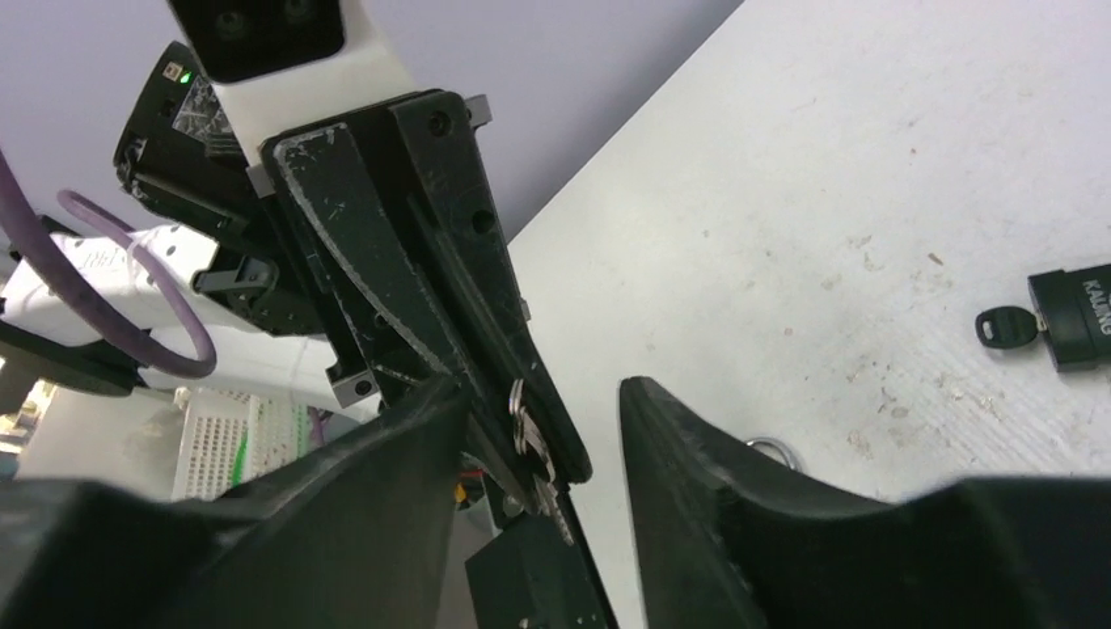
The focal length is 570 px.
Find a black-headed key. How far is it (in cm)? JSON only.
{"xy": [1002, 325], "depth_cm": 33.2}
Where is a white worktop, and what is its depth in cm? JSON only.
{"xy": [852, 171], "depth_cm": 46.3}
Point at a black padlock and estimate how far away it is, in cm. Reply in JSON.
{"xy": [1072, 319], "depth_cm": 30.6}
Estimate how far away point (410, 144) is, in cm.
16.5
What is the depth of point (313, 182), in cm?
15.7
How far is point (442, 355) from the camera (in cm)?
15.7
